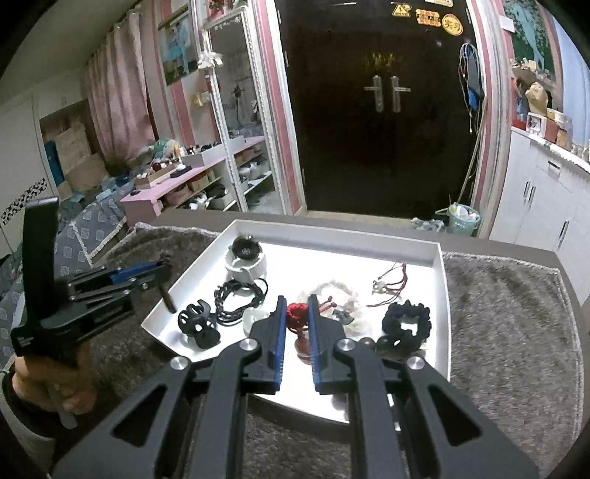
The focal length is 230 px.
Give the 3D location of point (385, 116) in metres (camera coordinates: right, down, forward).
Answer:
(0.630, -0.878, 1.321)

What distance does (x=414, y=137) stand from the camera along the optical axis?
132.6cm

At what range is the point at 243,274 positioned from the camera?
0.28m

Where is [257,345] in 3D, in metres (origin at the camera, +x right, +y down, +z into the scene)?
(-0.014, 0.038, 0.077)

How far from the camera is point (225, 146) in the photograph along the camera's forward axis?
4.992 feet

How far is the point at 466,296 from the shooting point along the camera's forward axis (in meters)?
0.22

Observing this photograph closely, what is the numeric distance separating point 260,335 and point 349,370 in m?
0.04

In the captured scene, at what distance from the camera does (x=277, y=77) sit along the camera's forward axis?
4.233 ft

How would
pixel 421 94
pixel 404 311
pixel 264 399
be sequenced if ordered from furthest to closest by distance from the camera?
pixel 421 94 → pixel 404 311 → pixel 264 399

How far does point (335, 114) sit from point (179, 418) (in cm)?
175.0

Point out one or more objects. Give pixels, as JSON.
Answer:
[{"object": "red knotted cord", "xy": [297, 313]}]

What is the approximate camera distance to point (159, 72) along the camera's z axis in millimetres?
1285

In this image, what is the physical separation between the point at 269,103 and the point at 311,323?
1.54 metres

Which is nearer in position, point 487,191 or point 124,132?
point 487,191

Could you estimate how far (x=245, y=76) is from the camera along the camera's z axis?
4.304 ft

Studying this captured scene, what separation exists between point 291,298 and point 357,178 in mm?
1605

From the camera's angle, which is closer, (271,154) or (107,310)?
(107,310)

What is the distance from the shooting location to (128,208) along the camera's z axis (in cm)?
119.4
